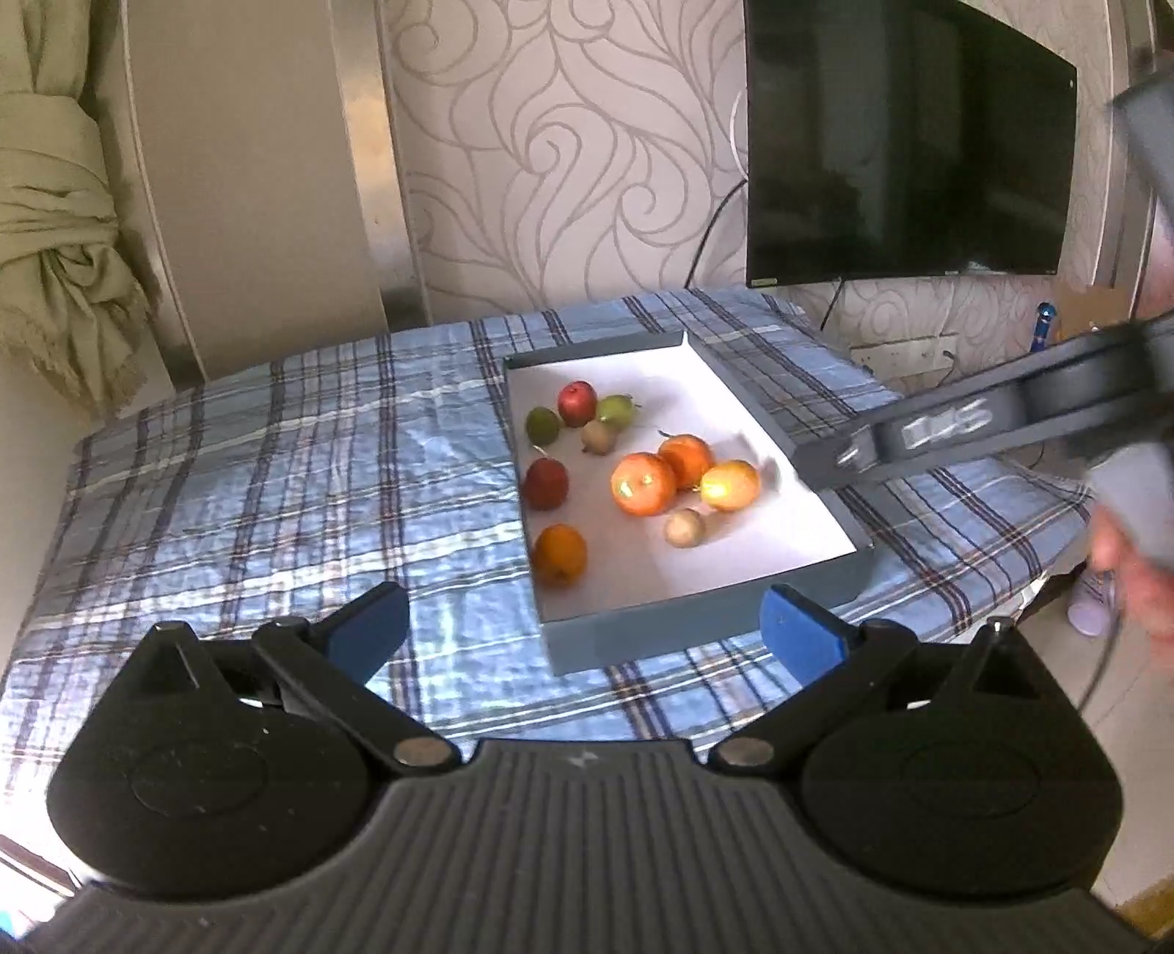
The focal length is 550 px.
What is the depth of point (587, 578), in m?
0.31
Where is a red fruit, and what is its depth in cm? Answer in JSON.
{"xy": [548, 481], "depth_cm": 35.3}
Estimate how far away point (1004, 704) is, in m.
0.05
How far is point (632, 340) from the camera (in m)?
0.49
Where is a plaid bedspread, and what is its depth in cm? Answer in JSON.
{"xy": [291, 485], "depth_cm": 41.6}
